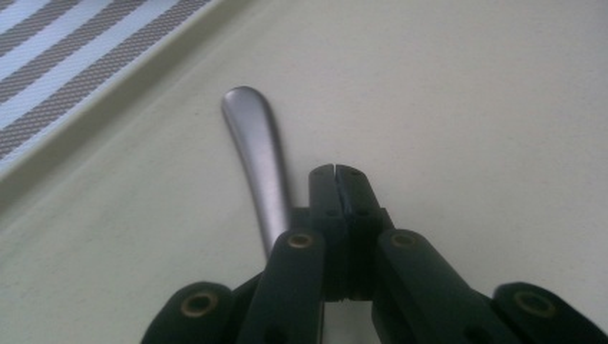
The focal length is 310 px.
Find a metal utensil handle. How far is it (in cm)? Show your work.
Location: (247, 113)
Endpoints: (247, 172), (281, 162)
Apparent size = sqrt((281 - 247)^2 + (172 - 162)^2) = 35 px
True size ≈ 1.3 cm
Depth = focal length * true size / apparent size = 310 * 1.3 / 35 = 11.5 cm
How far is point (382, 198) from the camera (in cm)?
11.7
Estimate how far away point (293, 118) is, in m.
0.13
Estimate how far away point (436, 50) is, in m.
0.14
